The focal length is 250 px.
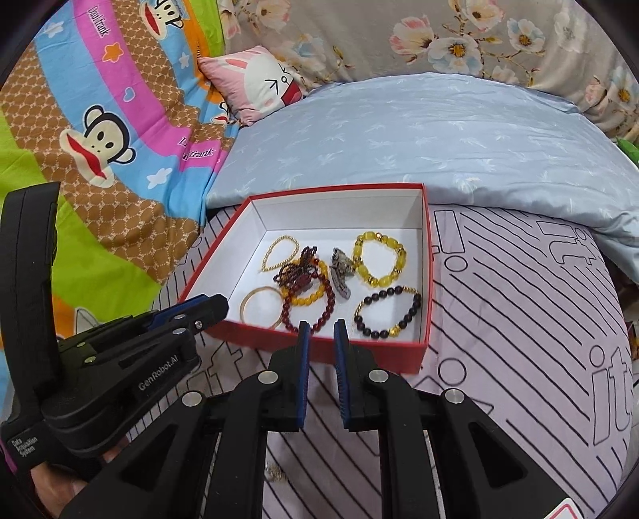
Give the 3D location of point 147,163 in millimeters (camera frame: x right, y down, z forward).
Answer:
(-403, -246, 433)

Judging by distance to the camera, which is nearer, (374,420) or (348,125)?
(374,420)

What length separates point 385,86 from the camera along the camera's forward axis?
0.700 metres

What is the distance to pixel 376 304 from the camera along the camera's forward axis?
237 mm

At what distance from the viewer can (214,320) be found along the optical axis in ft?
0.508

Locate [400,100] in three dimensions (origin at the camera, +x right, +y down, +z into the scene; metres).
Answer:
(0.235, -0.494, 0.575)

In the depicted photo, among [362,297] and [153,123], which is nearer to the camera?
[362,297]

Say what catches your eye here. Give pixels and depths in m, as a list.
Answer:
- striped sheet (519,319): 0.176 m

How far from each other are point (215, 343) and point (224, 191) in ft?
0.944

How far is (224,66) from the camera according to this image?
0.605 metres

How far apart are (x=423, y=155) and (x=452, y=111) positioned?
0.981ft

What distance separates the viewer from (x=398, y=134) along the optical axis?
0.408 meters

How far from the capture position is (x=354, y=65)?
755 mm

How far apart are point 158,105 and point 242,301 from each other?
605 mm

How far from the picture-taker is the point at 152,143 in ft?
1.489

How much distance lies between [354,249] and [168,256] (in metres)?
0.374

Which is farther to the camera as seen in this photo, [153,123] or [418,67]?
[418,67]

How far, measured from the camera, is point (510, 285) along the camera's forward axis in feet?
0.662
